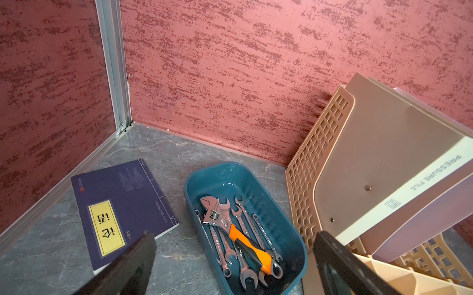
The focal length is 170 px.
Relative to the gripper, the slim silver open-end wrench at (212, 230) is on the left.
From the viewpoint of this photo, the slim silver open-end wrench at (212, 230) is 335 mm away.
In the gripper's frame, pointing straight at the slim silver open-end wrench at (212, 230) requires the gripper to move down.
